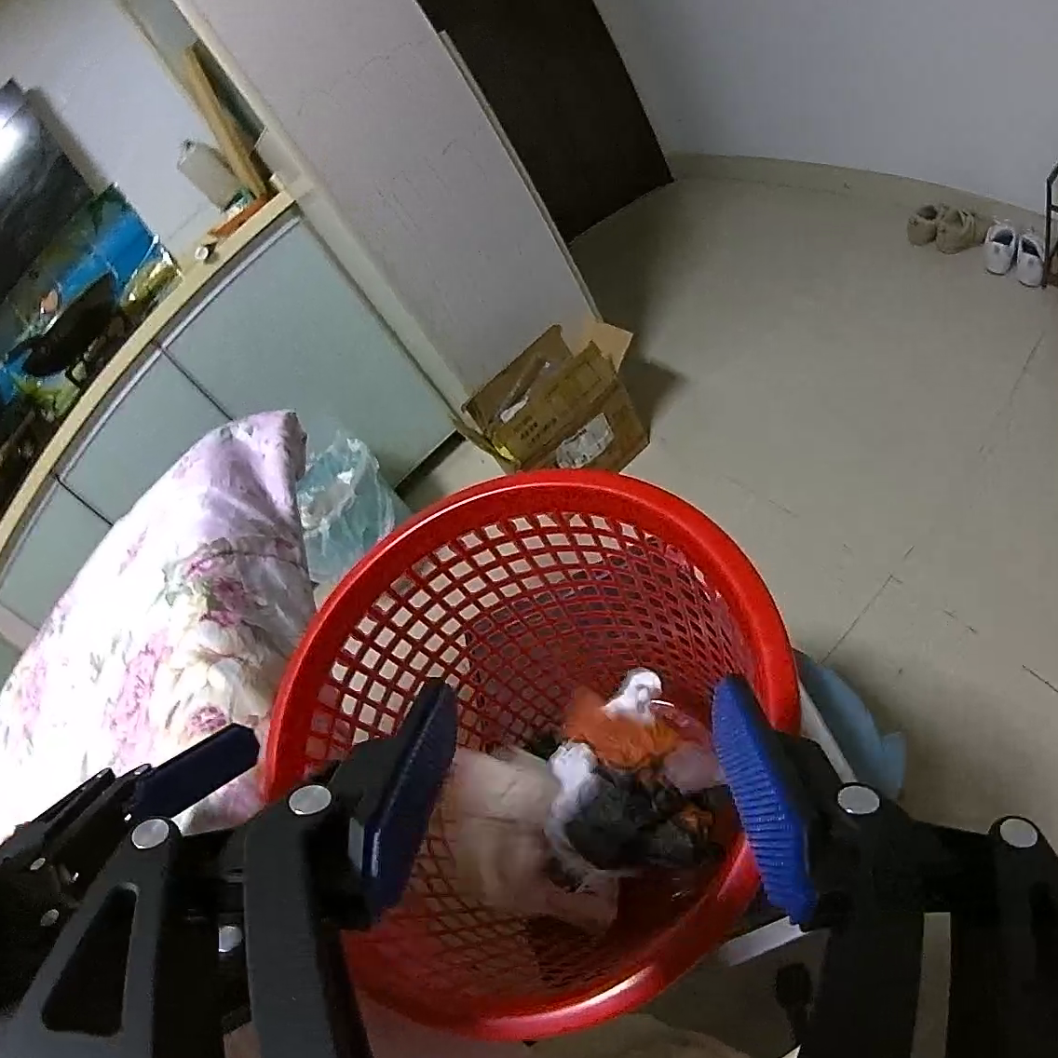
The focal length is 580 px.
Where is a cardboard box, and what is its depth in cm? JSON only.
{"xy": [556, 407], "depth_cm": 99.3}
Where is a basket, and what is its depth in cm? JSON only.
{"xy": [531, 588], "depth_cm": 27.1}
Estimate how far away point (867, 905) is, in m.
0.054
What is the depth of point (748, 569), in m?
0.168
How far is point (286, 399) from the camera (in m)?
1.073
